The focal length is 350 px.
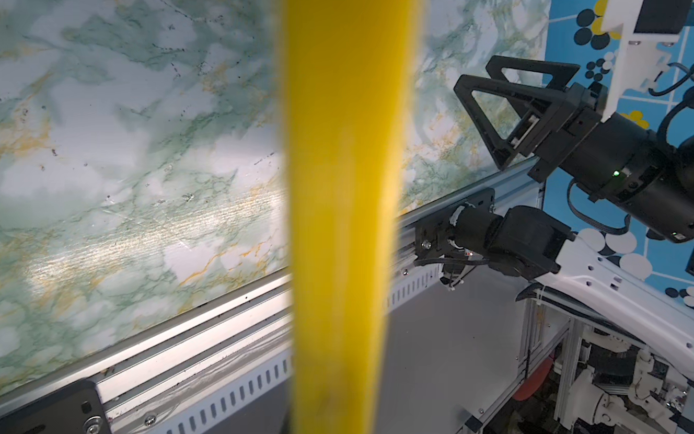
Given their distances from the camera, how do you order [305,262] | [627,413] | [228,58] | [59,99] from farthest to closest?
[627,413] > [228,58] > [59,99] > [305,262]

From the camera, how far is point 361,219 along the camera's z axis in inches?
2.47

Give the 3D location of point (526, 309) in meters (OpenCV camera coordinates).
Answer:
(0.428, 0.206, 0.913)

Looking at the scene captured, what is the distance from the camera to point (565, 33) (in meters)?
0.678

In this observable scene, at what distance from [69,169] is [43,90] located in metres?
0.053

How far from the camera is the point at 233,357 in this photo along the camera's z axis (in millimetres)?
377

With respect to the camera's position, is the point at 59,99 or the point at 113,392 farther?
the point at 113,392

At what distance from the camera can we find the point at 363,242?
64mm

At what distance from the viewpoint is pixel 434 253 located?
0.573m

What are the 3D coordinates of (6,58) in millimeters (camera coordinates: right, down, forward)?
(-220, -95, 200)

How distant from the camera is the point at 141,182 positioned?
0.273 metres

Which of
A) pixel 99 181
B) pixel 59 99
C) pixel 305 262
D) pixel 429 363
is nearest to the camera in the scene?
pixel 305 262

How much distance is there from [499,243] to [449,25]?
11.30 inches

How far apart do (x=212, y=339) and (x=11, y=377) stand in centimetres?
15.7

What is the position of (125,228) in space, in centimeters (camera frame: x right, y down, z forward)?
(-18.3, 0.9, 27.4)

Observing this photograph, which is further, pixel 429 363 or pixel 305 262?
pixel 429 363

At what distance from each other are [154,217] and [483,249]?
17.57 inches

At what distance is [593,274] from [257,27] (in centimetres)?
47.1

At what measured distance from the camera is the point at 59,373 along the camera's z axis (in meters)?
0.273

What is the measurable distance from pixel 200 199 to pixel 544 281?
0.432m

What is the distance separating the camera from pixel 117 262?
0.277 meters

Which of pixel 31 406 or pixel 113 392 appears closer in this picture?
pixel 31 406

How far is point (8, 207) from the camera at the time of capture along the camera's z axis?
8.70 inches
